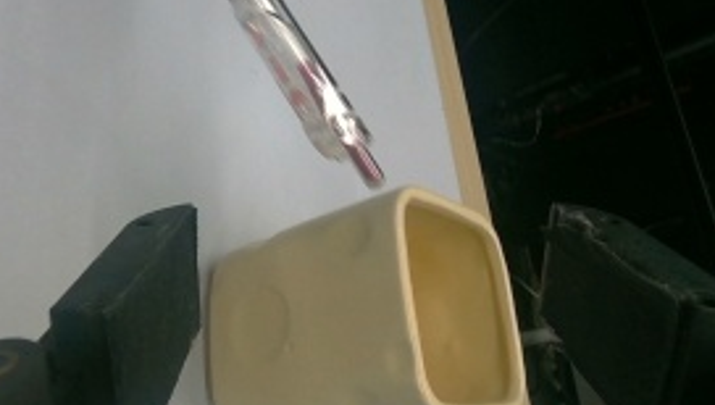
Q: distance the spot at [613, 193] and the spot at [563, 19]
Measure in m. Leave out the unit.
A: 0.56
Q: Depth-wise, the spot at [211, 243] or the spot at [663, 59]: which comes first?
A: spot at [211, 243]
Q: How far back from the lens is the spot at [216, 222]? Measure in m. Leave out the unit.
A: 0.27
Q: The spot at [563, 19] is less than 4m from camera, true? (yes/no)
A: Yes.
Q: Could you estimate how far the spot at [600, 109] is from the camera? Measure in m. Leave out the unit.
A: 1.76
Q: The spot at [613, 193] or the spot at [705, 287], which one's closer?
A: spot at [705, 287]
